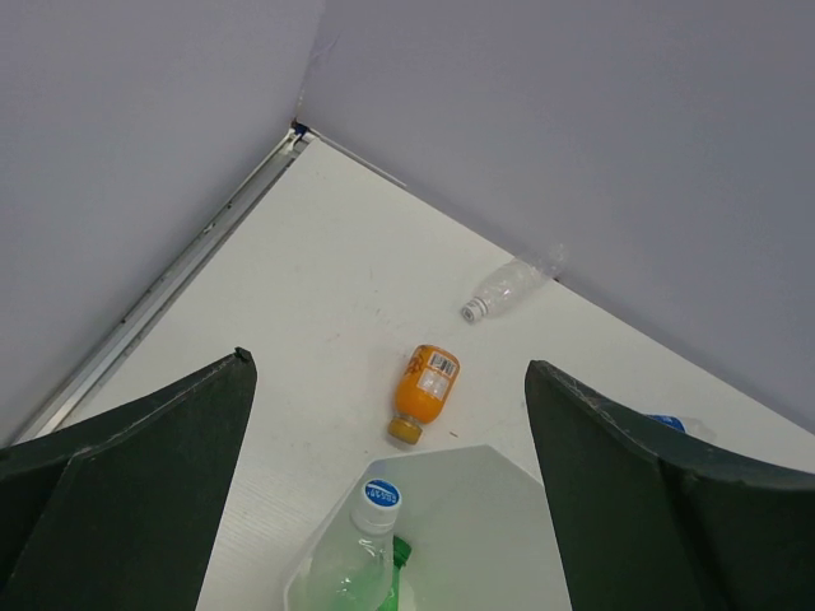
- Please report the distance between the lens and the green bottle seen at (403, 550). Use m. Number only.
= 0.514
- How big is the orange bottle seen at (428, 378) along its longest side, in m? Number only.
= 0.119
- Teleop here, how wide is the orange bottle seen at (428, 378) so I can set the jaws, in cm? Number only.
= 6.0
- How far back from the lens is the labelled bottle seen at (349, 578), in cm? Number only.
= 33.0
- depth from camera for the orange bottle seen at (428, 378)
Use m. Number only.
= 0.610
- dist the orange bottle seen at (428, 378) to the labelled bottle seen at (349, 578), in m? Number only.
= 0.302
